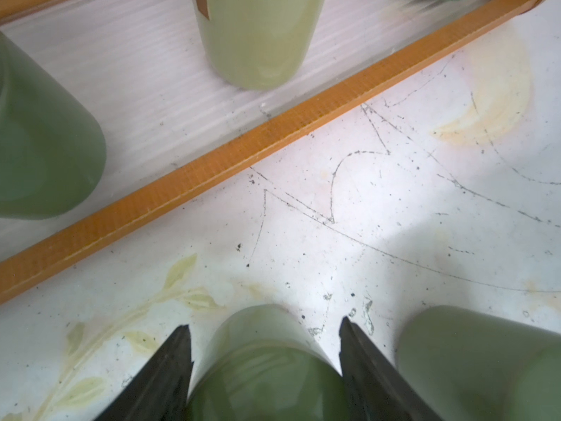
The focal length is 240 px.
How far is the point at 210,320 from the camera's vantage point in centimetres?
16.0

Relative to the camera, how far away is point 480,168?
0.21 meters

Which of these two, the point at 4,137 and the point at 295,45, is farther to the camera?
the point at 295,45

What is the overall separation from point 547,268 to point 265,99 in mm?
255

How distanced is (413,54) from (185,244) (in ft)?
0.71

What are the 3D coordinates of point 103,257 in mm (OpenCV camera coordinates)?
(-121, 30, 155)

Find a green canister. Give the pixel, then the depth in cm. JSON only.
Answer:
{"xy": [262, 372], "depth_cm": 8.4}

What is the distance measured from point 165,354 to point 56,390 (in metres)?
0.14

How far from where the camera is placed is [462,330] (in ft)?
0.47

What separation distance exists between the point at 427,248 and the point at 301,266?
0.325 feet

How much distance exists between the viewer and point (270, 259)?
0.17 m

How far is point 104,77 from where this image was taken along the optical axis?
168mm

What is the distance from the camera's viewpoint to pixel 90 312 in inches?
5.90

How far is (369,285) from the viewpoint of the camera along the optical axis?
0.18 meters

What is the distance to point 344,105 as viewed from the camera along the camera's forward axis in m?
0.17

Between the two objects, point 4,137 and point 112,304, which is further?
point 112,304

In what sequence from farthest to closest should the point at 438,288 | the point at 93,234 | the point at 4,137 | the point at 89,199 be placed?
the point at 438,288 > the point at 89,199 > the point at 93,234 > the point at 4,137

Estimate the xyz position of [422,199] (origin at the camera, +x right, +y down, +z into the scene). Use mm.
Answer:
(112, -9, 195)
